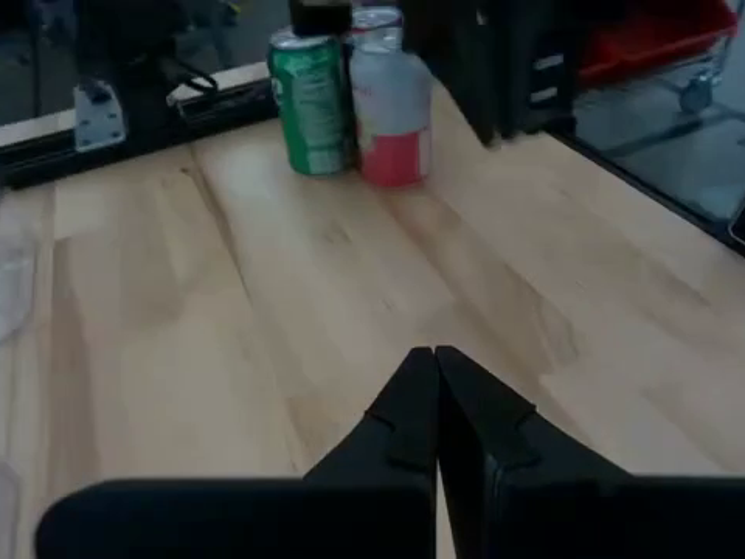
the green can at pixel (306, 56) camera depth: 16in.
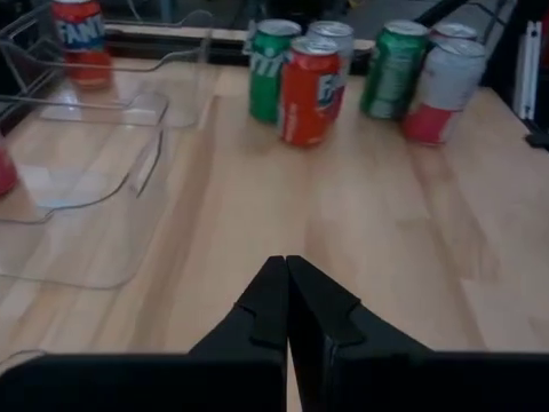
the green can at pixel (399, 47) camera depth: 18in.
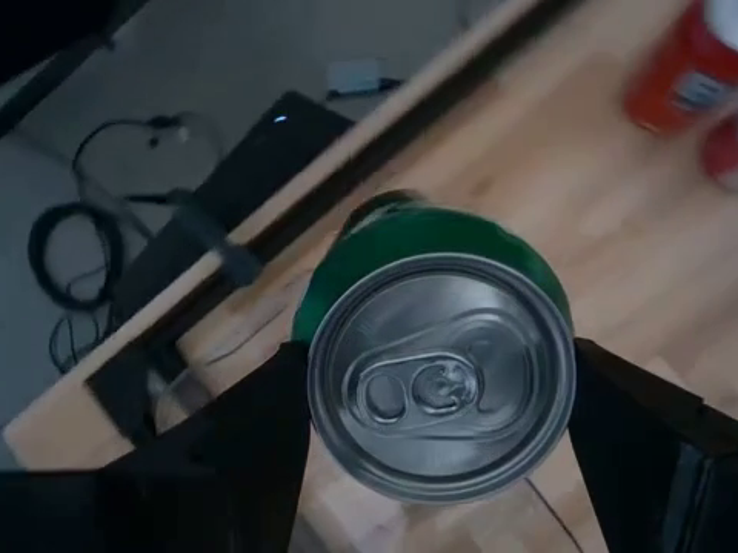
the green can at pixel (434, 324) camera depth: 4in.
